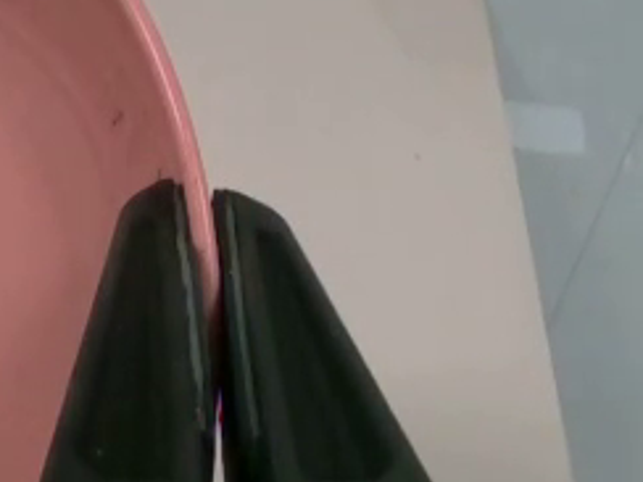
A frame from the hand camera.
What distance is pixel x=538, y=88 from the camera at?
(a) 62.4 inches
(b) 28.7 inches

b

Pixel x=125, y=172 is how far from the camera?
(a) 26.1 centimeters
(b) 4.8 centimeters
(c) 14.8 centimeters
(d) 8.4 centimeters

c

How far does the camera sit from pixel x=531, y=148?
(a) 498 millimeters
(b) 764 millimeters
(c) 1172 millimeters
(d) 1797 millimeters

b

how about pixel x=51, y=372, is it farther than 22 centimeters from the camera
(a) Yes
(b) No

b

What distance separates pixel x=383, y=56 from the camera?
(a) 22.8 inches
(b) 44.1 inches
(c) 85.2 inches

a

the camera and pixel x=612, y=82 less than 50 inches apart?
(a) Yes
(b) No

a

